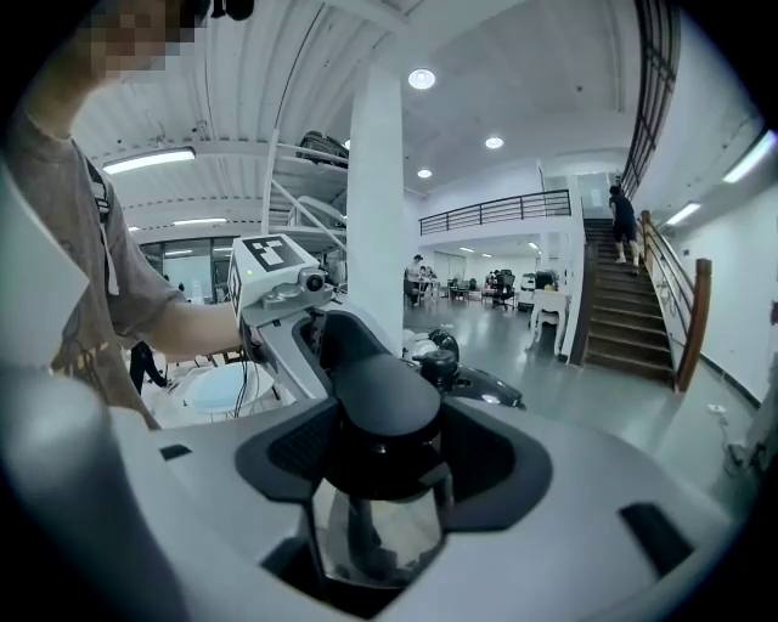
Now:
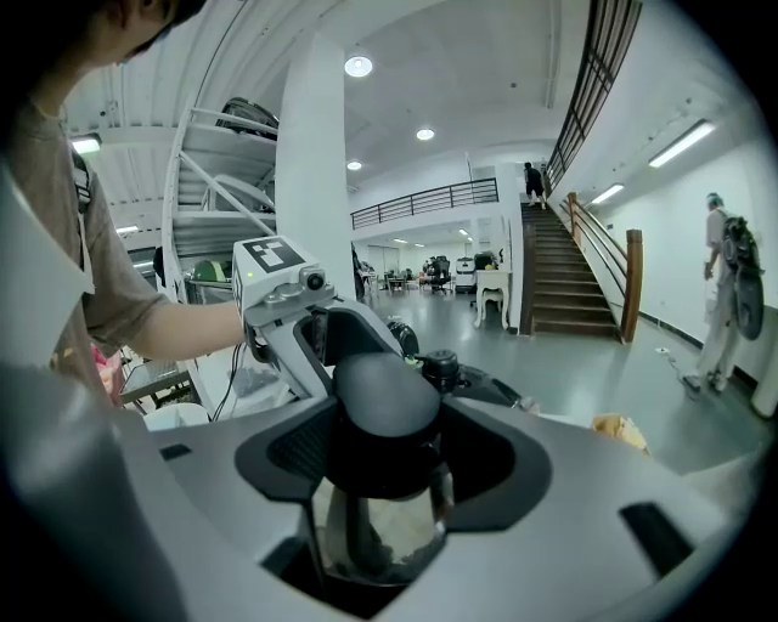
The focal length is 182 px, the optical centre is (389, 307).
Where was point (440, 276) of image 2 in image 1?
[503, 290]
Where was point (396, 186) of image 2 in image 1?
[466, 194]
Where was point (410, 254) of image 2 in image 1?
[476, 264]
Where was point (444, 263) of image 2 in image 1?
[508, 277]
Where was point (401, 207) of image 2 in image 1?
[470, 215]
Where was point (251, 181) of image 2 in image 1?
[327, 200]
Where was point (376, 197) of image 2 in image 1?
[445, 204]
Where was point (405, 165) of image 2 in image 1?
[475, 174]
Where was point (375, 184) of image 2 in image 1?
[444, 191]
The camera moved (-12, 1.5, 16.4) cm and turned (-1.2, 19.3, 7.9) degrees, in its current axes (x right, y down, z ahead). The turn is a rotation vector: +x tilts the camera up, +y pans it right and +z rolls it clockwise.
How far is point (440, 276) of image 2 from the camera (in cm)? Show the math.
Match in image 1: (503, 290)
Lens distortion: too large to triangulate
Estimated depth ≈ 536.1 cm
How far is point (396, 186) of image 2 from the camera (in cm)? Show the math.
Match in image 1: (466, 194)
Lens distortion: too large to triangulate
Estimated depth ≈ 621.3 cm
